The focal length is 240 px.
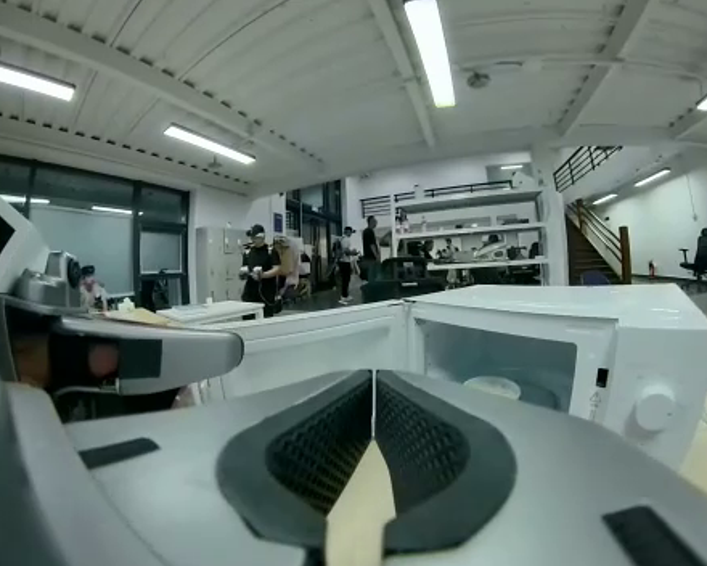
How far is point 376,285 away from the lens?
4.718 ft

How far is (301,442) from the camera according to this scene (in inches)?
2.71

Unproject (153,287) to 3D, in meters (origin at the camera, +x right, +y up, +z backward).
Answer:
(-3.212, -0.146, -3.379)

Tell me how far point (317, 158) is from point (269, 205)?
169.9cm

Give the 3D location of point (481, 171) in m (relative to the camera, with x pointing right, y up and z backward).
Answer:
(2.345, 2.021, -3.809)

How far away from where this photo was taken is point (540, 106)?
6.722 feet

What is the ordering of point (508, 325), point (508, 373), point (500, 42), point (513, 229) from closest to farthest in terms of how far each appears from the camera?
point (508, 325), point (508, 373), point (500, 42), point (513, 229)

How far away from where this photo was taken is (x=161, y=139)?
8.223ft

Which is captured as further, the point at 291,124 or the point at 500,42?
the point at 291,124

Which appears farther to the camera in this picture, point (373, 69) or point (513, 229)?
point (513, 229)

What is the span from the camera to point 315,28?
1.278m

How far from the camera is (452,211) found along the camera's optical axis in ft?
10.158

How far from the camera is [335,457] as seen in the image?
0.087 m

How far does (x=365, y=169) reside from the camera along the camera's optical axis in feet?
12.342

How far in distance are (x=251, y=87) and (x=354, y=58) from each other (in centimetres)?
108.4

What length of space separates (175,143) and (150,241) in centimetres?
158.9

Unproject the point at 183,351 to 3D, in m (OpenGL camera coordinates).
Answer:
(-0.090, -0.038, -0.117)

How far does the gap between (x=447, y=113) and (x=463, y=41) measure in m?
1.143

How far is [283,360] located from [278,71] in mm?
2554

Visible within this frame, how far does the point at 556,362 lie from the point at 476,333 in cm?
20.6

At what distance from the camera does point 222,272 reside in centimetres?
387.6

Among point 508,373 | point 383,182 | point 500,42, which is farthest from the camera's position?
point 383,182
